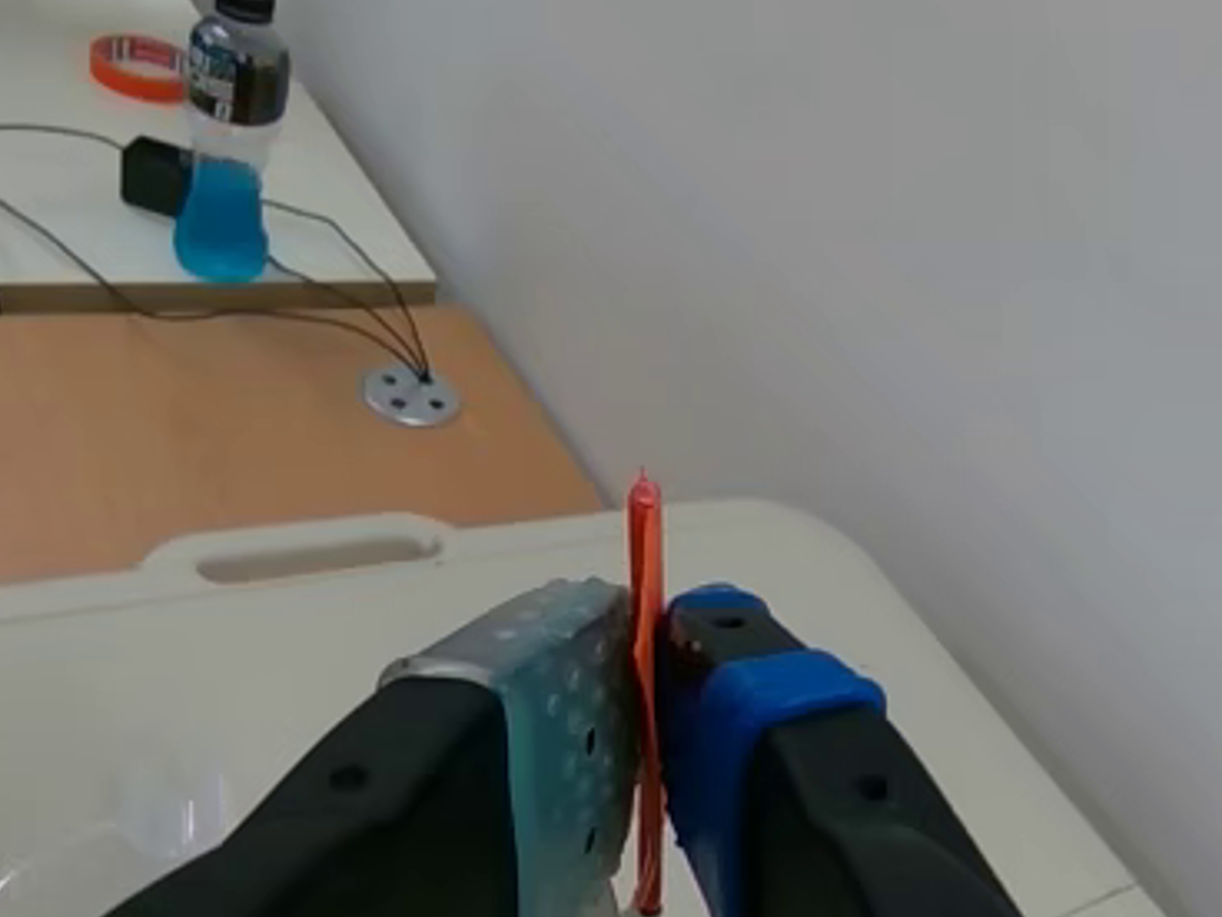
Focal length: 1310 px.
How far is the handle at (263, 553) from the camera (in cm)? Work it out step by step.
Real size ≈ 13.1 cm
Opposite edges: (143, 567), (450, 533)
Apparent size = √((450 - 143)² + (567 - 533)²) = 309 px
Depth = focal length · real size / apparent size = 1310 · 13.1 / 309 = 55.5 cm
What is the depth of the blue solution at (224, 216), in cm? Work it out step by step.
Real size ≈ 9.2 cm
Opposite edges: (217, 279), (232, 161)
Apparent size = √((232 - 217)² + (279 - 161)²) = 119 px
Depth = focal length · real size / apparent size = 1310 · 9.2 / 119 = 101.3 cm
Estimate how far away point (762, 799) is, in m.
0.101
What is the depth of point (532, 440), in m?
1.030
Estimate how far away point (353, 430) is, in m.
0.962
